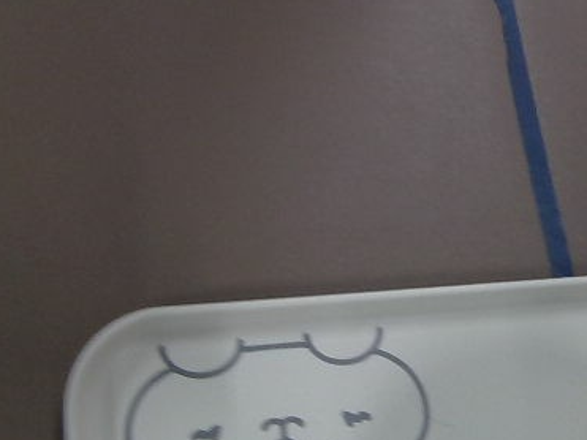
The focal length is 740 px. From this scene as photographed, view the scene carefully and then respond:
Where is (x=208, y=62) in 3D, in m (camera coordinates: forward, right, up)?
(0.323, -0.037, 0.068)

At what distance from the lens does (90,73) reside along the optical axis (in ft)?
1.03

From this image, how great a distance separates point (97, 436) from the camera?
0.886 feet

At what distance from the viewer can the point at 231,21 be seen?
0.33 meters

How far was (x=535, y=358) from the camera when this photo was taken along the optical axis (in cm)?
29.7

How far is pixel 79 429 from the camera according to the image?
0.27m

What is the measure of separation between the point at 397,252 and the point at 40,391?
0.15m

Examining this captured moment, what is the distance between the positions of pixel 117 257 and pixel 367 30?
0.15 metres

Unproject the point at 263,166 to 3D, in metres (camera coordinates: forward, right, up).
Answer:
(0.311, -0.012, 0.022)

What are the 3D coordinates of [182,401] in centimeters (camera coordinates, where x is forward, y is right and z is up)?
(27.8, -4.1, -6.8)

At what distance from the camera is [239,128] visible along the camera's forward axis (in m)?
0.32

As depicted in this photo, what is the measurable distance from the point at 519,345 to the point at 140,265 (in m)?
0.16

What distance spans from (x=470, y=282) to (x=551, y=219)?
0.05 meters

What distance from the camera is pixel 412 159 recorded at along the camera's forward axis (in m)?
0.32

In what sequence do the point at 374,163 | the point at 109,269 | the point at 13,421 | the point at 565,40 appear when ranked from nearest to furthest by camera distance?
the point at 13,421 < the point at 109,269 < the point at 374,163 < the point at 565,40

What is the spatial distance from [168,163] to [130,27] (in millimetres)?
65

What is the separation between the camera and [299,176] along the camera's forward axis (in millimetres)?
311

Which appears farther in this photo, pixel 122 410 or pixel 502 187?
pixel 502 187

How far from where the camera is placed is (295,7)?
1.099 feet

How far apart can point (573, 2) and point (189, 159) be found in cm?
20.2

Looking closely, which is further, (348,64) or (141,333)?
(348,64)

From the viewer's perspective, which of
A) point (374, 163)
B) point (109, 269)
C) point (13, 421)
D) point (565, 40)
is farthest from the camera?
point (565, 40)

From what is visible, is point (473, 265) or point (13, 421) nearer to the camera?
point (13, 421)
